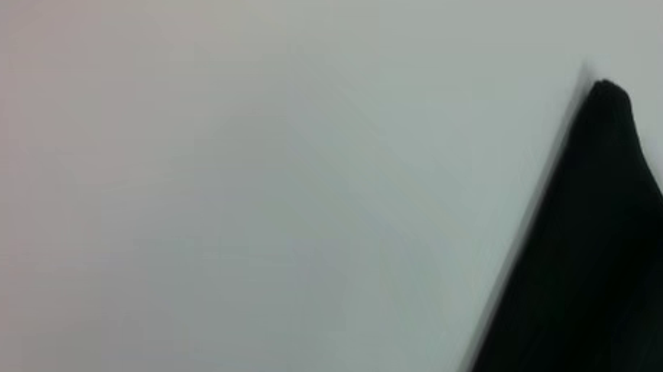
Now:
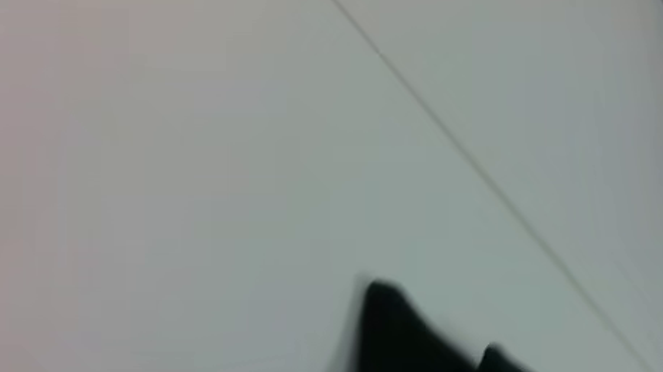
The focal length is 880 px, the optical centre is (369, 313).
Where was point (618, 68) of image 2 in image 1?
out of view
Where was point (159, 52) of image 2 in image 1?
out of view
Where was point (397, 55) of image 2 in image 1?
out of view
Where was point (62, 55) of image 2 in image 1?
out of view
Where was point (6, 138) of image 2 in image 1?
out of view
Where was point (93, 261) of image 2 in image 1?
out of view
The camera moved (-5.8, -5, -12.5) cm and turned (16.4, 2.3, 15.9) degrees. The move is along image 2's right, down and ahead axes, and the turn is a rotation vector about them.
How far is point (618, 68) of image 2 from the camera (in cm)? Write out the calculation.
Match in image 1: out of view, so can't triangulate
Estimated depth ≈ 67.1 cm
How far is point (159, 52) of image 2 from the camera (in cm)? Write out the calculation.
Match in image 1: out of view, so can't triangulate
Estimated depth ≈ 27.8 cm
